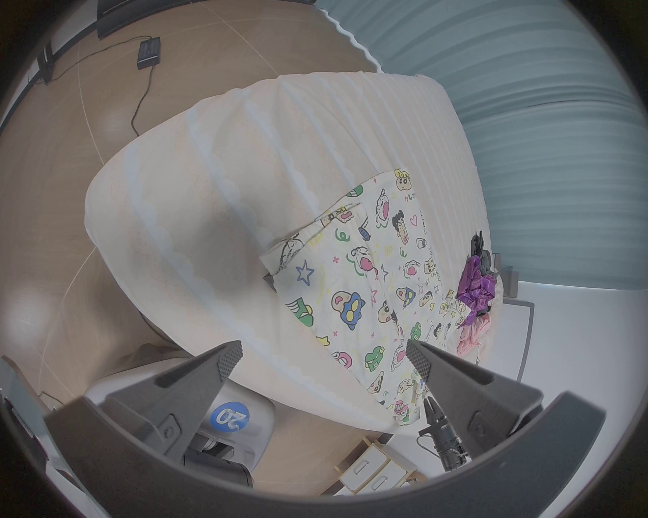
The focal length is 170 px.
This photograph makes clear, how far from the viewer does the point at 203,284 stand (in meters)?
0.143

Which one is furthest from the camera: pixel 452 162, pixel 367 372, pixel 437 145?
pixel 452 162

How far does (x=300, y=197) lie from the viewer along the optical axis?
0.650 ft

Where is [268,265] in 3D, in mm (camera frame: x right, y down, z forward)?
(-49, 6, 154)

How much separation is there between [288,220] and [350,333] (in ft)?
0.543

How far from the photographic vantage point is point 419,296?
34.7 cm

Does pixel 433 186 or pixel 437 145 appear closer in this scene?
pixel 433 186

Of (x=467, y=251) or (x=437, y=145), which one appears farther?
(x=467, y=251)

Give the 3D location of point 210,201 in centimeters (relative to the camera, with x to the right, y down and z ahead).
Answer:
(-10.6, -5.4, 14.4)

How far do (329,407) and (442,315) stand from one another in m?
0.397

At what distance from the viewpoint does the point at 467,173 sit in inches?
25.68

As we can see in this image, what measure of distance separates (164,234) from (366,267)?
0.739ft

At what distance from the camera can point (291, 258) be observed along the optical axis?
16.6cm

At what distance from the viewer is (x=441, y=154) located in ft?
1.474

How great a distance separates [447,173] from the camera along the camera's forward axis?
46.9cm

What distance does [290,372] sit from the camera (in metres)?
0.193

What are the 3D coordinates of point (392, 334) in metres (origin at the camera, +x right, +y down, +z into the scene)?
(0.119, 0.128, 0.274)

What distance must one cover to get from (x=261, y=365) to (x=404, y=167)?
0.420 metres

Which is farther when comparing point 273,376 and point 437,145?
point 437,145

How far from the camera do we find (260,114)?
164 mm

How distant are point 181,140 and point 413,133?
48.0 cm

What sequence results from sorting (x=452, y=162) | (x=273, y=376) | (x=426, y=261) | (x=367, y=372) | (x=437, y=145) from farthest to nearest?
1. (x=452, y=162)
2. (x=437, y=145)
3. (x=426, y=261)
4. (x=367, y=372)
5. (x=273, y=376)

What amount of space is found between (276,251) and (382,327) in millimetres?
205
